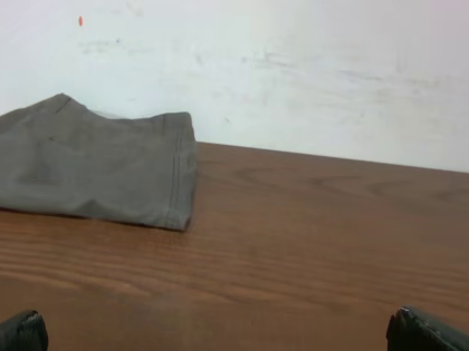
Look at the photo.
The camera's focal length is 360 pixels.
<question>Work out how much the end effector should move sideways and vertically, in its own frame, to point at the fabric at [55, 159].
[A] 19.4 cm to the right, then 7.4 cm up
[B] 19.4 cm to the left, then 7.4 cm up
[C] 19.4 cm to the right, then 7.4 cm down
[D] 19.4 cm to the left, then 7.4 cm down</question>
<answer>D</answer>
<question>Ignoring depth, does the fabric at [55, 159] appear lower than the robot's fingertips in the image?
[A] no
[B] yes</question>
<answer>A</answer>
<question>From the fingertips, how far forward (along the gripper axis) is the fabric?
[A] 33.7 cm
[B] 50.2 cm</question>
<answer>A</answer>
